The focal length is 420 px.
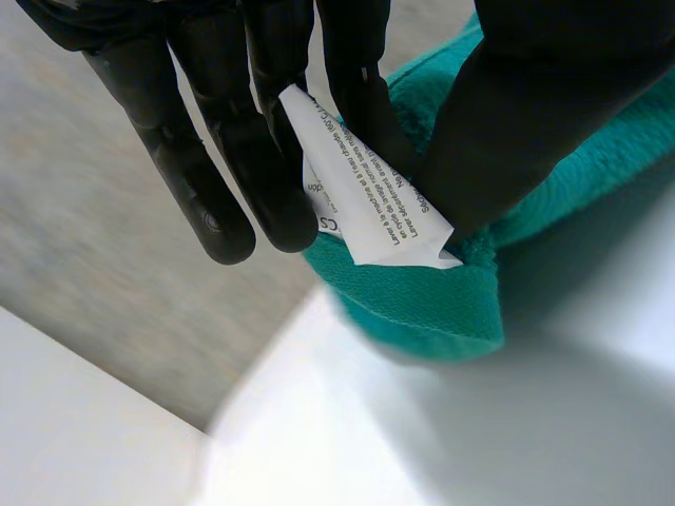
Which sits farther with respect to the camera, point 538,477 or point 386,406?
point 386,406

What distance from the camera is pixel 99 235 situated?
0.54 meters

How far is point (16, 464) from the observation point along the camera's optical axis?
1.139 feet

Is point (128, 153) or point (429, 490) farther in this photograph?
point (128, 153)

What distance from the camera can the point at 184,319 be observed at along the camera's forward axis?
57.4 centimetres

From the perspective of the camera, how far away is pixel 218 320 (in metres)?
0.58

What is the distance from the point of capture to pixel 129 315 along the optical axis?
0.56m

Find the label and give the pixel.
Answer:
[364,185]

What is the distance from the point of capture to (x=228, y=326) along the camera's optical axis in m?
0.59

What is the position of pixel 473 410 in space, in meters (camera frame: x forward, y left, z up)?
(0.199, -0.065, -0.074)

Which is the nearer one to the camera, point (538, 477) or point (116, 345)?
point (538, 477)

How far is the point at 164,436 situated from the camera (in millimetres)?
505

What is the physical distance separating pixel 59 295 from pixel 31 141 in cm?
19.6

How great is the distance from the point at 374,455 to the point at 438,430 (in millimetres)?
48

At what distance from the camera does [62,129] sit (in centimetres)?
51.6

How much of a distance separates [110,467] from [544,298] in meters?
0.43

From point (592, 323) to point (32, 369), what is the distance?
0.55 m

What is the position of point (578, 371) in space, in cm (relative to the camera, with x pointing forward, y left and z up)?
(17.0, -9.9, -4.8)
